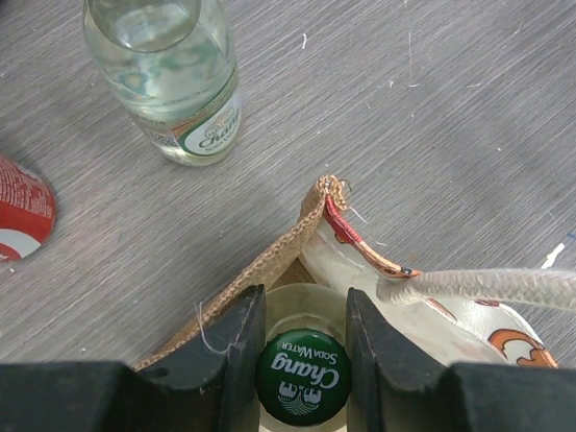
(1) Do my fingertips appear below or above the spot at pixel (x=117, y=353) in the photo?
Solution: In the photo, the fingertips are above the spot at pixel (x=117, y=353).
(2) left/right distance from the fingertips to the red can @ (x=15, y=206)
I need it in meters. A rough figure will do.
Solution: 0.16 m left or so.
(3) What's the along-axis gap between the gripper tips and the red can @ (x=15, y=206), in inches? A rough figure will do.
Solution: Close to 3 in.
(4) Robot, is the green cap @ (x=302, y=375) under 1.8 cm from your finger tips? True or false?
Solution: false
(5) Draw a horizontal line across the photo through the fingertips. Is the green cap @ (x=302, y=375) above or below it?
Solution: The green cap @ (x=302, y=375) appears below the fingertips in the photo.
